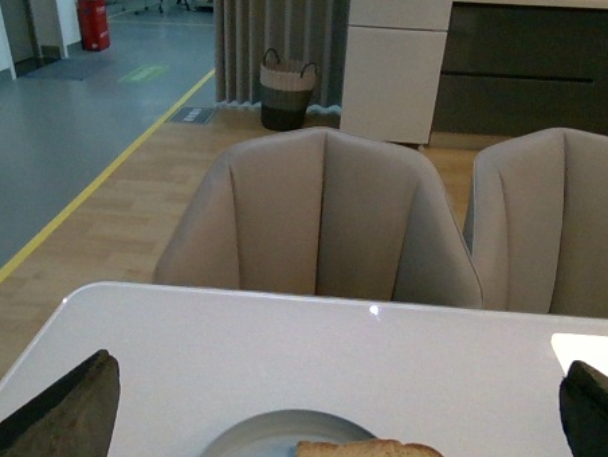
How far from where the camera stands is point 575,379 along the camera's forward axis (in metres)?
0.10

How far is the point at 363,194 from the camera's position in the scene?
2.744 ft

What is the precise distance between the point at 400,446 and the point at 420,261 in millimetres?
389

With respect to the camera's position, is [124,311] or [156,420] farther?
[124,311]

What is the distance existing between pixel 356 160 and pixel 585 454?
76.4 cm

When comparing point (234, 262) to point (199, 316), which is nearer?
point (199, 316)

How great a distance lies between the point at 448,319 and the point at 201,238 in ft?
1.24

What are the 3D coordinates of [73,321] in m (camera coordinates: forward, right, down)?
(0.689, -0.304, 0.123)

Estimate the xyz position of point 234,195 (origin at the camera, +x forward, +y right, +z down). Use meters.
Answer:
(0.838, -0.109, -0.050)

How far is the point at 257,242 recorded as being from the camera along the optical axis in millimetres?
855

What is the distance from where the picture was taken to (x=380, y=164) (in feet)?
2.74

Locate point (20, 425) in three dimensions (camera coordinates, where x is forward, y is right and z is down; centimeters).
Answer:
(7.3, -4.0, 2.8)

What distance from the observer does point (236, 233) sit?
0.85 meters

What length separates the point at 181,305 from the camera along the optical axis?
0.73 meters

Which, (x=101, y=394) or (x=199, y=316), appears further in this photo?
(x=199, y=316)

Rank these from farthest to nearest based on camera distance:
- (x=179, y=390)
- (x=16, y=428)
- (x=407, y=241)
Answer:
(x=407, y=241) → (x=179, y=390) → (x=16, y=428)

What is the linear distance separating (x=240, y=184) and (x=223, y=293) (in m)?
0.18

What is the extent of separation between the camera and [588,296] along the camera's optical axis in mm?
931

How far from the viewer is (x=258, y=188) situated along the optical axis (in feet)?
2.75

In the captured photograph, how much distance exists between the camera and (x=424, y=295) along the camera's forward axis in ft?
2.65

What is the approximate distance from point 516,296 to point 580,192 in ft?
0.65

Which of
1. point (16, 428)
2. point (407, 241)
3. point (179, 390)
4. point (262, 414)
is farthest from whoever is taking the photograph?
point (407, 241)

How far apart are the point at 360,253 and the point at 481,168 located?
245 mm
